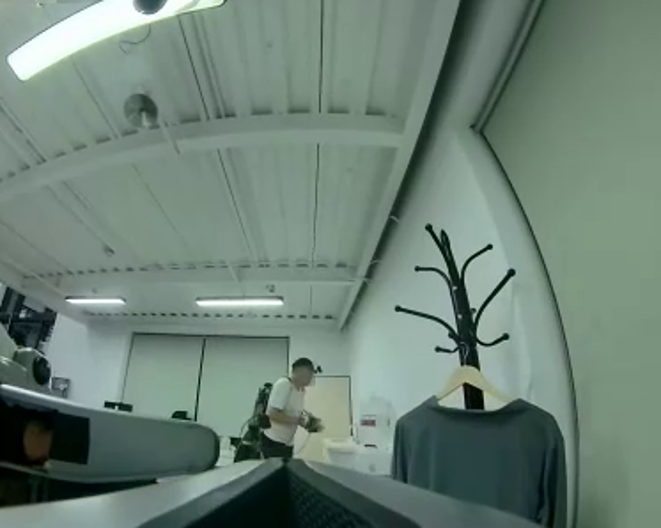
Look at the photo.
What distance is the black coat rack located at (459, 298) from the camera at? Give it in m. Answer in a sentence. Its depth is about 0.84 m.
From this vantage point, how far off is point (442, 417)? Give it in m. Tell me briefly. 0.64 m or so.
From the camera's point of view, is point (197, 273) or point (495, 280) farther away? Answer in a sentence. Point (197, 273) is more distant.
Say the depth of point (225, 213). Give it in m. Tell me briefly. Roughly 2.62 m.
